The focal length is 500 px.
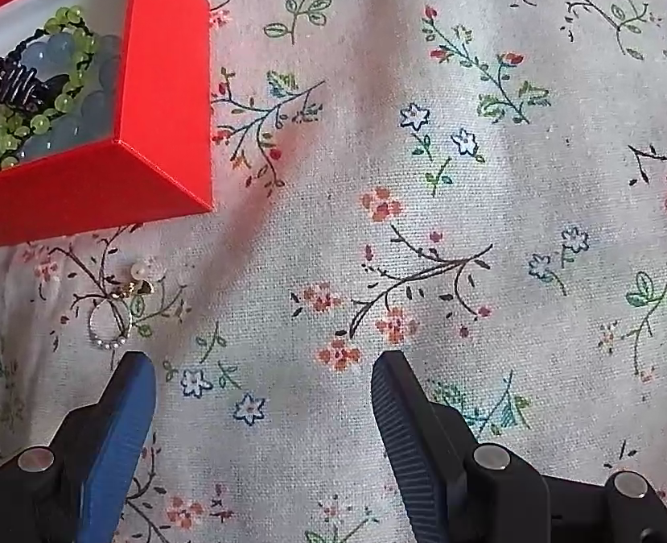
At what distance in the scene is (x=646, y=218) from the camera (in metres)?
0.137

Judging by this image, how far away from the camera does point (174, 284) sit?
0.154 m

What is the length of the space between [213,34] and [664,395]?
0.206 metres

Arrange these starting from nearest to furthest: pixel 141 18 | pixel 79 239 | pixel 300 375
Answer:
pixel 141 18 < pixel 300 375 < pixel 79 239

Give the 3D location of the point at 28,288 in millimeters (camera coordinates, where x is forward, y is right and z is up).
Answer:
(162, -115, -8)

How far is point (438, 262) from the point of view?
146 mm

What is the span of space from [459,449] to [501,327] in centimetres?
6.0

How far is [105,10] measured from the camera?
0.133m

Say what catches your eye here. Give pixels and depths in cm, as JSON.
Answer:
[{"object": "floral cloth", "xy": [521, 176], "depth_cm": 14.7}, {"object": "box", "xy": [161, 145], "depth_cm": 12.5}]

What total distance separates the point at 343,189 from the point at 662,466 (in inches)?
5.37

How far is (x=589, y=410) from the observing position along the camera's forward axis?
13.0cm

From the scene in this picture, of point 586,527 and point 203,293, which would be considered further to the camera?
point 203,293

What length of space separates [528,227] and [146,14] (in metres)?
0.129

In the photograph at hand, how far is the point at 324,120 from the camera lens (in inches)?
6.21

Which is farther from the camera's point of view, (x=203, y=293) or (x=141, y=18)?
(x=203, y=293)

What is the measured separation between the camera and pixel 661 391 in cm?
12.7

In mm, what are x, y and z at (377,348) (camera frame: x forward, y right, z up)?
(143, 13, -22)

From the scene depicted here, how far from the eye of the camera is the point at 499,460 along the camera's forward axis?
80 millimetres
